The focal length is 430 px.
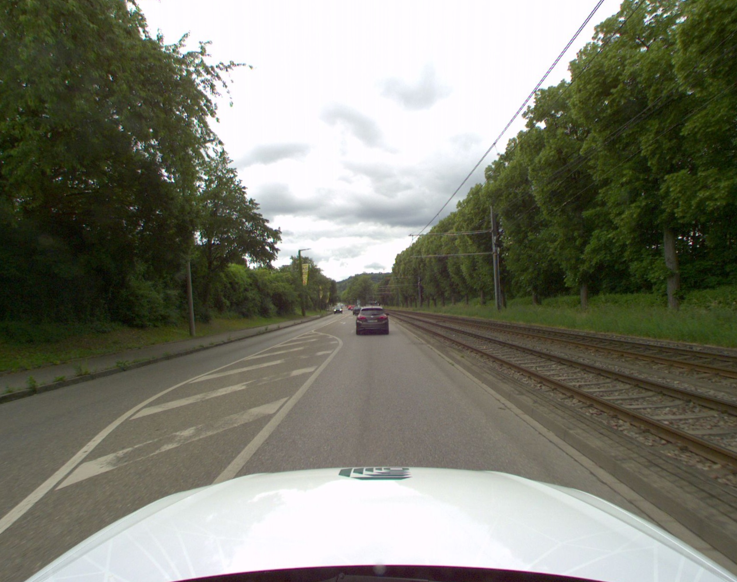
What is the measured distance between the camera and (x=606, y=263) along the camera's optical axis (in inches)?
985

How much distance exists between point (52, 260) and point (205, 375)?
9803 mm

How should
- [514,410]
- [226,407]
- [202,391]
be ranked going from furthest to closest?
[202,391], [226,407], [514,410]

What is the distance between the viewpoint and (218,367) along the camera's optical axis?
11.8 m

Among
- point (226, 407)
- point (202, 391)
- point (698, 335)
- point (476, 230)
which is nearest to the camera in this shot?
point (226, 407)

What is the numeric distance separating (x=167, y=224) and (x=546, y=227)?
24149mm

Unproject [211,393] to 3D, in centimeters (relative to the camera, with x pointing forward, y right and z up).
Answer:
(796, -293, -188)

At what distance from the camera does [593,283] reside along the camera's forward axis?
29818mm

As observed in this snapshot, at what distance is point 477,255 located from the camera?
43.0 metres

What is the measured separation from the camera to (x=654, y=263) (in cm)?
2136

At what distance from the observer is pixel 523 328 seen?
930 inches

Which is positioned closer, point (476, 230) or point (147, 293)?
point (147, 293)

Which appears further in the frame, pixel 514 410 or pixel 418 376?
pixel 418 376

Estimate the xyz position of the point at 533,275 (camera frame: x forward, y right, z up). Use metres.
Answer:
(33.48, 12.80, 1.18)

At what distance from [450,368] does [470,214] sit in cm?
3418

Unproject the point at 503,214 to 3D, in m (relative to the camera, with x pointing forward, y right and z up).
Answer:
(35.69, 11.18, 6.19)

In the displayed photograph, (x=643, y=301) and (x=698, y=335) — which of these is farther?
(x=643, y=301)

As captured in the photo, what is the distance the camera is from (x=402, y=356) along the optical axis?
12.9 metres

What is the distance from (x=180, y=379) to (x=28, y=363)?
5.83 metres

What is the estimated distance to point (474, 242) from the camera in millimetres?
43514

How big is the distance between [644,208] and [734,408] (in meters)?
16.0

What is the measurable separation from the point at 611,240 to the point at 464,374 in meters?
18.4

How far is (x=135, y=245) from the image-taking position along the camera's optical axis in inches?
784
